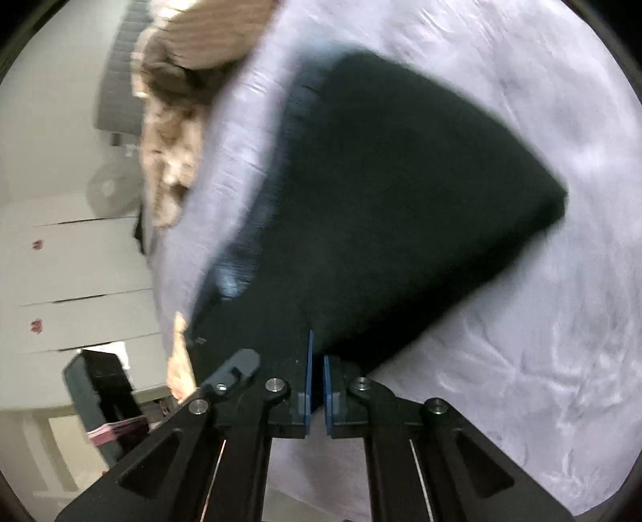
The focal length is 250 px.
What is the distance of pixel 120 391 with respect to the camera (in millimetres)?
147

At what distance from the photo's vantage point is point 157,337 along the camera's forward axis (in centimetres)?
152.7

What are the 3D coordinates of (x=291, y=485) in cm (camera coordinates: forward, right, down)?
(26.2, -3.5, 30.8)

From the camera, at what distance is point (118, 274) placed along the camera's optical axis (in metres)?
1.502

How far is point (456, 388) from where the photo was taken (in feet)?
0.318

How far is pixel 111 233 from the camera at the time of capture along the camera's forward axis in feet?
5.140

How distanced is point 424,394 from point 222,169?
12.67 inches

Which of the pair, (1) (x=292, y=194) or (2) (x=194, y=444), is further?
(1) (x=292, y=194)

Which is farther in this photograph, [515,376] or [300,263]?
[300,263]

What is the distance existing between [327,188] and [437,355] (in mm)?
104

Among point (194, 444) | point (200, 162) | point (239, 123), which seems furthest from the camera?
point (200, 162)

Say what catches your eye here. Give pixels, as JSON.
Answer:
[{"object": "bed", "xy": [521, 361]}]

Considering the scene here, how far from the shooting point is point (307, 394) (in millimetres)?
76

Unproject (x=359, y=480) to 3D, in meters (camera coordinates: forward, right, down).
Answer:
(0.169, 0.041, 0.194)

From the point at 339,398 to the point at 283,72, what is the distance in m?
0.247

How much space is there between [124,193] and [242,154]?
210.0 centimetres

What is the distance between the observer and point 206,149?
34.1 cm

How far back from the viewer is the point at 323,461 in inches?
8.07
